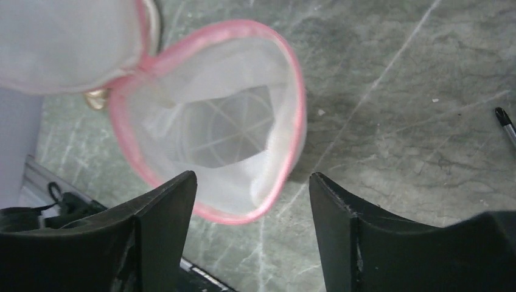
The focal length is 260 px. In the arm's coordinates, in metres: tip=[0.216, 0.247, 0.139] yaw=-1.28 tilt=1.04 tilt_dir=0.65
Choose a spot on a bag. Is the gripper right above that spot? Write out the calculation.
Bag: pixel (212, 109)
Where the gripper would land: (291, 174)
Offset right in the picture ≈ -0.143 m
Offset up in the picture ≈ 0.076 m
Picture right, in the arm's axes = (cos(yaw), sin(yaw)) = (cos(-1.28), sin(-1.28)) = (0.287, -0.958)
Picture up, in the arm's axes = (-sin(yaw), cos(yaw)) = (0.958, 0.287)
Move = offset right × picture right + offset up × picture up = -0.143 × (0.287, -0.958) + 0.076 × (0.958, 0.287) = (0.032, 0.159) m
Target = tip + move = (0.216, 0.247) + (0.032, 0.159) = (0.248, 0.406) m
Distance to move = √(0.032² + 0.159²) = 0.162 m
Lined up (within 0.02 m)? 0.162 ≥ 0.02, so no
